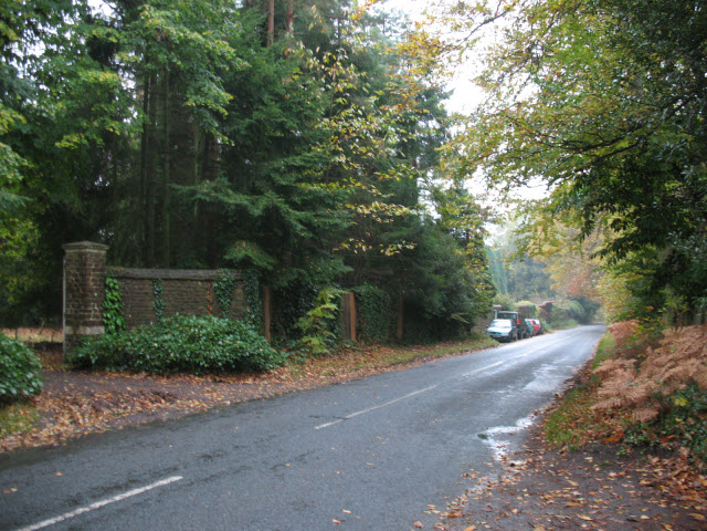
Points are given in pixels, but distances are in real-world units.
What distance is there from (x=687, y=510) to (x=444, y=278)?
20.4m

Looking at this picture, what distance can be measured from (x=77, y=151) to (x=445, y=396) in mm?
10911

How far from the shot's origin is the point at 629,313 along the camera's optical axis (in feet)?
50.5

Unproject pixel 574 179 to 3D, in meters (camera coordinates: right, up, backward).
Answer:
(4.21, 1.63, -9.41)

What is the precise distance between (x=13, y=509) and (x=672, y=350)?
9055 mm

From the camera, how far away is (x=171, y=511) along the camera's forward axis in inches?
173

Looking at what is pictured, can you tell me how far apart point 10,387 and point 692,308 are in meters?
11.9

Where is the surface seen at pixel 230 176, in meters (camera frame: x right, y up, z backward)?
(-3.79, 2.74, -15.23)

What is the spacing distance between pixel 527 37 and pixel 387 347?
1465 cm

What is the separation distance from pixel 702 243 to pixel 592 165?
6.83 feet

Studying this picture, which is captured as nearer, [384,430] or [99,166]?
[384,430]

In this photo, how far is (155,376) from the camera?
1104cm

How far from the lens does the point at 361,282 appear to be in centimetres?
2269

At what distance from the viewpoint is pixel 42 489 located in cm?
486

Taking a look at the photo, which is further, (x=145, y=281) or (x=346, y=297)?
(x=346, y=297)

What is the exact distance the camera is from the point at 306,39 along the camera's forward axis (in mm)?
18781

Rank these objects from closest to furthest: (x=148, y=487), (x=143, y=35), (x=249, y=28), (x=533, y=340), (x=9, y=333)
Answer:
1. (x=148, y=487)
2. (x=143, y=35)
3. (x=249, y=28)
4. (x=9, y=333)
5. (x=533, y=340)

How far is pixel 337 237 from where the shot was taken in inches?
733

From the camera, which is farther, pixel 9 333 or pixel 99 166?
pixel 9 333

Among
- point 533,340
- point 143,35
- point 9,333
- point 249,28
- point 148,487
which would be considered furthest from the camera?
point 533,340

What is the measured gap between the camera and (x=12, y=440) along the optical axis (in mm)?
6566

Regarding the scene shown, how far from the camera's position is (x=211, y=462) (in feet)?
19.0

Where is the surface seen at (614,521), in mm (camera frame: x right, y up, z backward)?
(2325, -2276, -4402)
